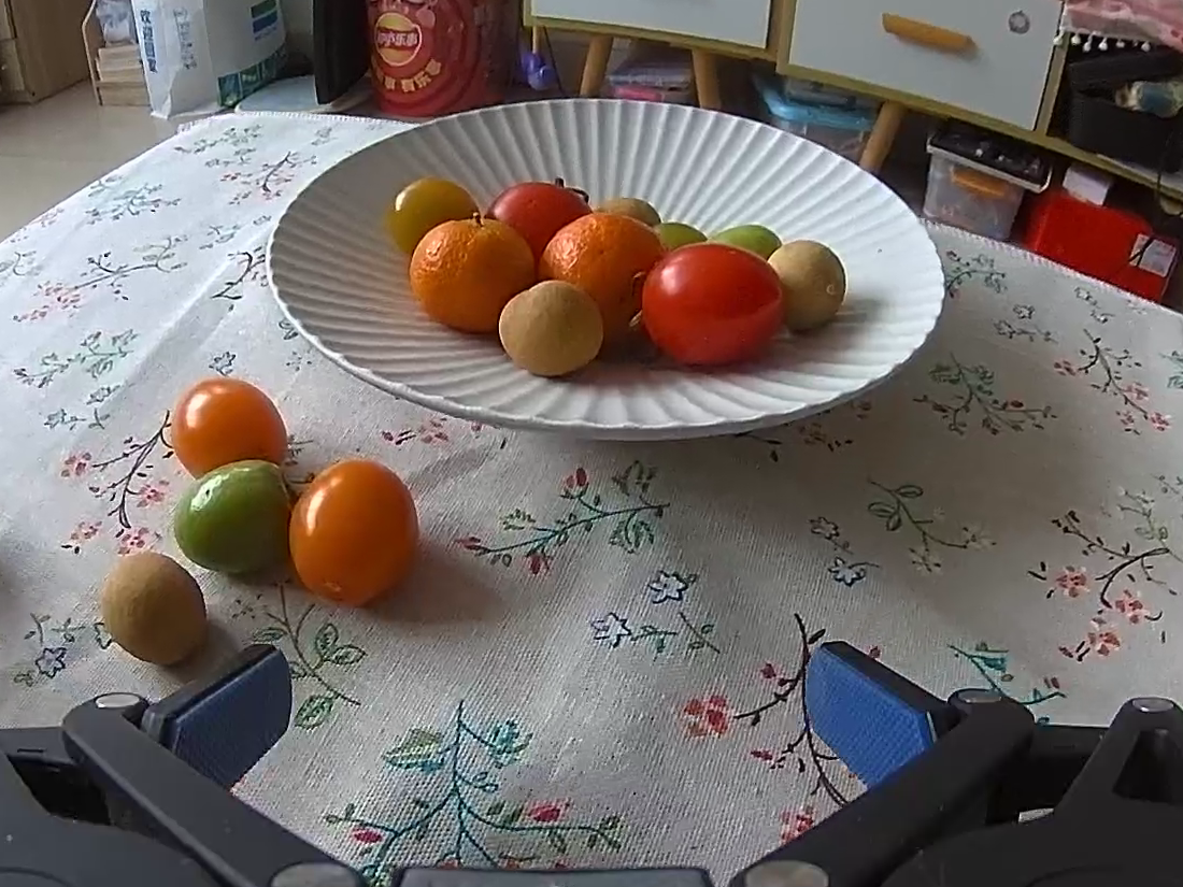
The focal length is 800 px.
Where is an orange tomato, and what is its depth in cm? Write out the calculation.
Location: (354, 521)
Endpoints: (354, 460), (354, 605)
Apparent size = 605 - 460 = 145 px
Real size ≈ 3.3 cm
Depth = focal length · real size / apparent size = 800 · 3.3 / 145 = 18.2 cm
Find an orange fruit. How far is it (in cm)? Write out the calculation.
Location: (468, 265)
Endpoints: (432, 318), (505, 223)
Apparent size = √((505 - 432)² + (318 - 223)²) = 120 px
Real size ≈ 3.4 cm
Depth = focal length · real size / apparent size = 800 · 3.4 / 120 = 22.7 cm
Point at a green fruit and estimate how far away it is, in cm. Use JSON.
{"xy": [234, 516], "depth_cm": 17.7}
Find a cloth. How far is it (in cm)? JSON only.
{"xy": [1089, 502], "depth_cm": 20.8}
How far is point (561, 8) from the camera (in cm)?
103.5
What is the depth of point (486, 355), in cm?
22.3
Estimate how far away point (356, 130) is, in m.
0.399
